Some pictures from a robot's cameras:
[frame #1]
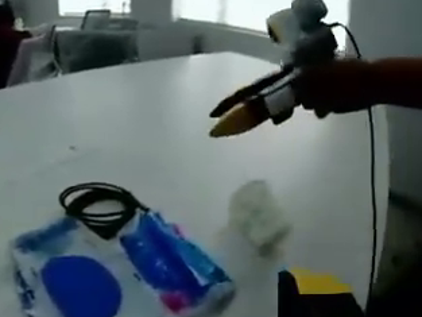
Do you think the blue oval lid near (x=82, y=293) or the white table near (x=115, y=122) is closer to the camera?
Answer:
The blue oval lid.
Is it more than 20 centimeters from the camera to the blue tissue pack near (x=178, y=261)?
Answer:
Yes.
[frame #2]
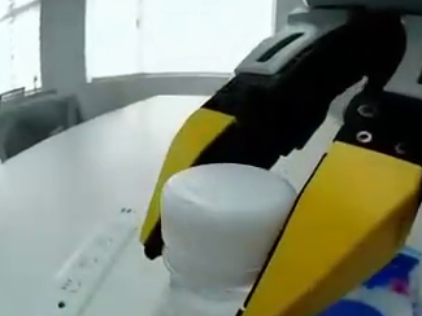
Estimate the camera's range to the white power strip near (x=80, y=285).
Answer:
Roughly 26.9 centimeters.
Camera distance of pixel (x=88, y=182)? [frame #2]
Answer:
Roughly 54.4 centimeters.
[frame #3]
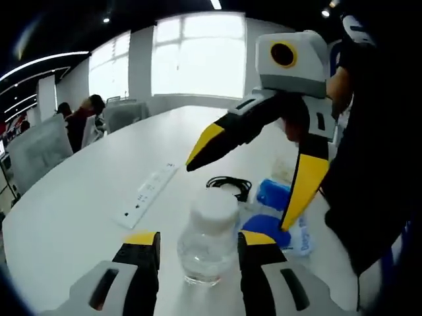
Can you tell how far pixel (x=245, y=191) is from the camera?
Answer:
Roughly 34.8 centimeters.
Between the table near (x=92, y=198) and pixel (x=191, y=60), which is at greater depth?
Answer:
Pixel (x=191, y=60).
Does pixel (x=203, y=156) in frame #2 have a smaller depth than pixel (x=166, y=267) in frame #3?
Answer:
Yes.
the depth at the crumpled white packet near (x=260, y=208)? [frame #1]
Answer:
Roughly 40.3 centimeters.
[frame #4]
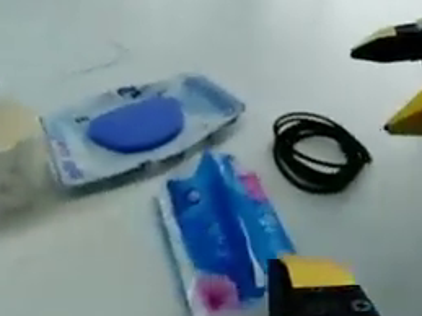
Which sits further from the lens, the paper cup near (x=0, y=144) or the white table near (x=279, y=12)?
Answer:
The white table.
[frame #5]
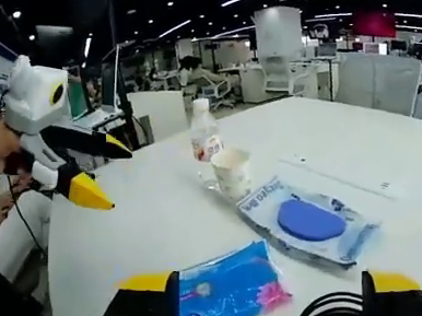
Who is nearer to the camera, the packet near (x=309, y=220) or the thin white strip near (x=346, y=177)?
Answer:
The packet.
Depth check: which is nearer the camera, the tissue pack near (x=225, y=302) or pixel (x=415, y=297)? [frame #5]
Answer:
Pixel (x=415, y=297).
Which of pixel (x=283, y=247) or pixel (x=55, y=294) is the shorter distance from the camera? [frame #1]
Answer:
Pixel (x=55, y=294).
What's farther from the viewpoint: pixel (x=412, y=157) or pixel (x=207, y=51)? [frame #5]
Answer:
Pixel (x=207, y=51).
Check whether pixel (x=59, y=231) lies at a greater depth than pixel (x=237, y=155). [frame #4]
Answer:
No.
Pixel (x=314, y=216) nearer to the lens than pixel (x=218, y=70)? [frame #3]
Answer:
Yes.
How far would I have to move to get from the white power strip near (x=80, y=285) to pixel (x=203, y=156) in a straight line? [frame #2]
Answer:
Roughly 27.6 centimeters.
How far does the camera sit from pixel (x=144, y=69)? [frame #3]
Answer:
Roughly 226.3 centimeters.
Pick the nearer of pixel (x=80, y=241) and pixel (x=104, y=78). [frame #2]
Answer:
Pixel (x=80, y=241).
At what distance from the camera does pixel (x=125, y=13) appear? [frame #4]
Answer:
Roughly 57.6 centimeters.
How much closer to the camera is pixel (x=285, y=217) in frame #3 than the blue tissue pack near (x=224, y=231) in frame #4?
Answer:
19.4 centimeters.
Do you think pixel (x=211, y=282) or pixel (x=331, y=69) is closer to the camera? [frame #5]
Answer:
Pixel (x=211, y=282).
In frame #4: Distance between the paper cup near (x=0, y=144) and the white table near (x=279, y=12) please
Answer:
Roughly 57.5 centimeters.
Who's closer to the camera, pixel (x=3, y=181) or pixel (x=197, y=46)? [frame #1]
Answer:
Pixel (x=3, y=181).
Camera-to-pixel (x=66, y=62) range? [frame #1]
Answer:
Roughly 142.5 centimeters.
